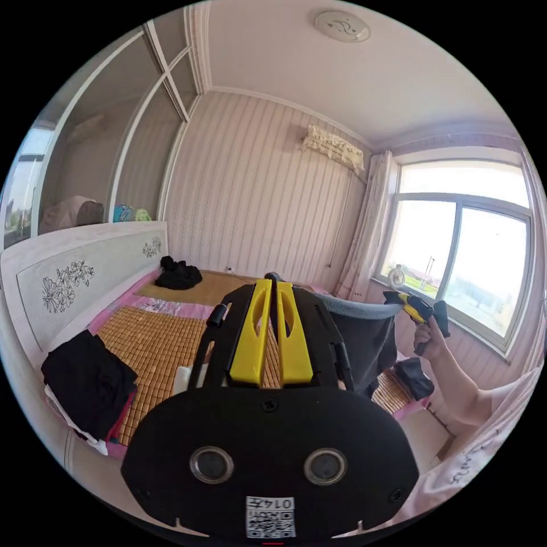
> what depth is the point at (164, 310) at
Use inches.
33 inches.
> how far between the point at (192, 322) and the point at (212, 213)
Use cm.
130 centimeters.
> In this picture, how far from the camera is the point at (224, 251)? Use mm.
1788 millimeters.
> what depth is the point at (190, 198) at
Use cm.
150 centimeters.
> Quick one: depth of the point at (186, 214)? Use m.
1.54 meters.
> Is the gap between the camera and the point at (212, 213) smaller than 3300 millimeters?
Yes.
